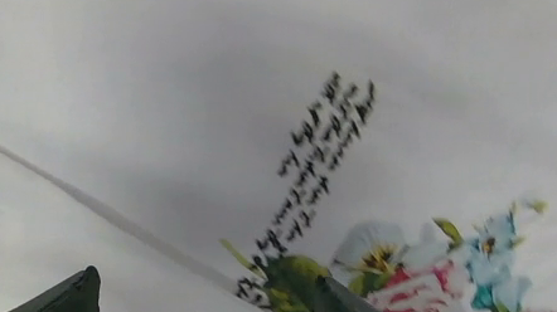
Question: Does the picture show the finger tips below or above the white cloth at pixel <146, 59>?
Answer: Below.

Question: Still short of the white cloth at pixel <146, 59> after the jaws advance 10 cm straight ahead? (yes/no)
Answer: No.

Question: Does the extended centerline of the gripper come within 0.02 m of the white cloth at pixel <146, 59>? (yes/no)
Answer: No.

